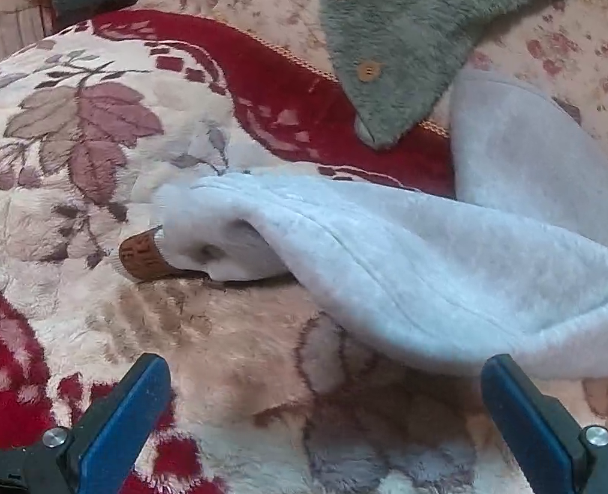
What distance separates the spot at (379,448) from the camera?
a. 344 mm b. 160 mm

b

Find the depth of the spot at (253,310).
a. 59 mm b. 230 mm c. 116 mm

b

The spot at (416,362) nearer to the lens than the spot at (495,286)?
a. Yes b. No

a

